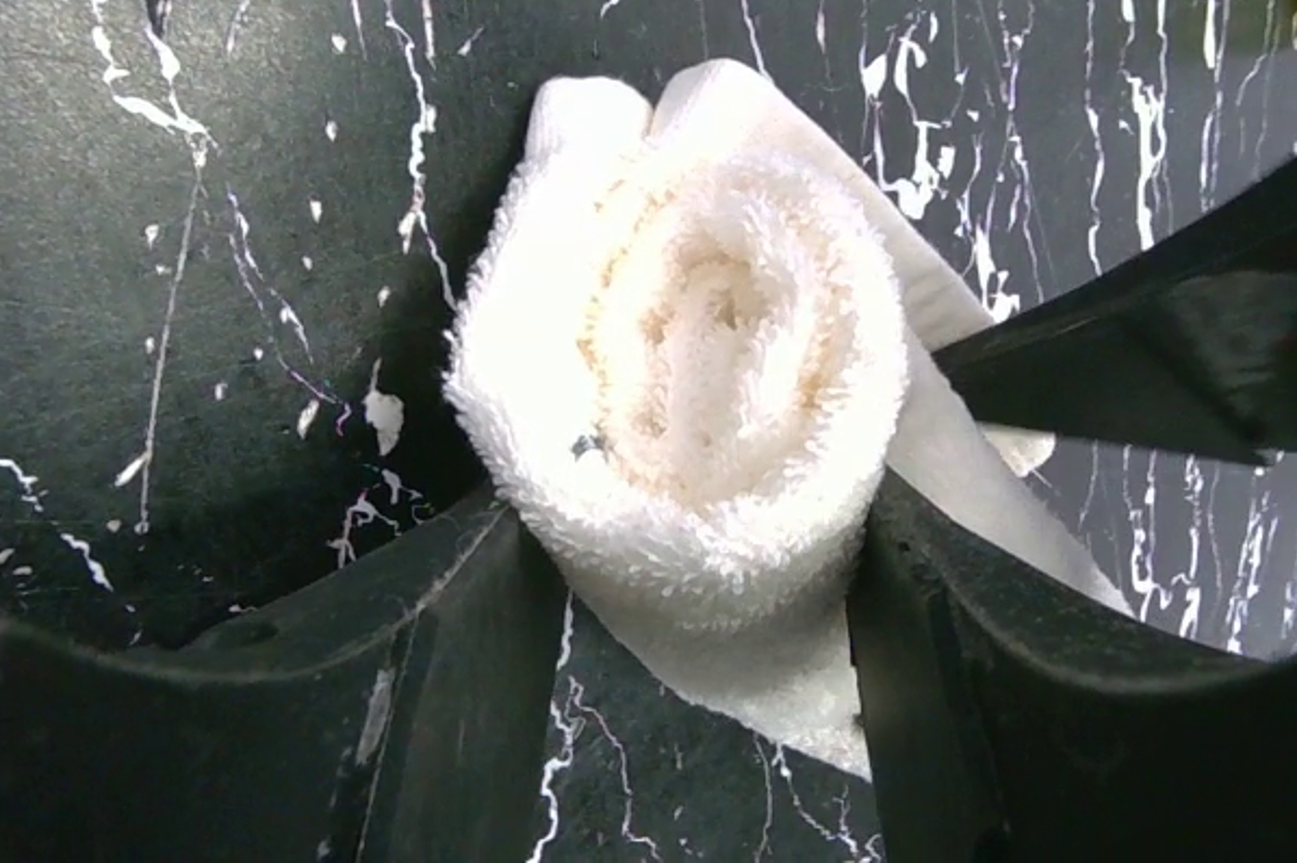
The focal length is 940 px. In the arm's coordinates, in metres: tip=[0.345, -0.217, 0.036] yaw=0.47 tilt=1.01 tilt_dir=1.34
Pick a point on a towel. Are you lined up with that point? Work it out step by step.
Towel: pixel (708, 308)
Spot straight below the gripper: (615, 444)
Gap right in the picture ≈ -0.013 m, ignoring height (the point only appears right of the landing spot because of the viewpoint)
Gap up in the picture ≈ 0.028 m
Picture right, in the arm's axes = (cos(yaw), sin(yaw)) = (cos(0.47), sin(0.47)) = (0.892, 0.453)
Picture up, in the arm's axes = (-sin(yaw), cos(yaw)) = (-0.453, 0.892)
Move = gap right · picture right + gap up · picture up = -0.013 · (0.892, 0.453) + 0.028 · (-0.453, 0.892) = (-0.024, 0.019) m
New position = tip + move = (0.345, -0.217) + (-0.024, 0.019) = (0.321, -0.198) m
Distance to move = √((-0.024)² + 0.019²) = 0.031 m
Lined up (within 0.02 m)? 0.031 ≥ 0.02, so no
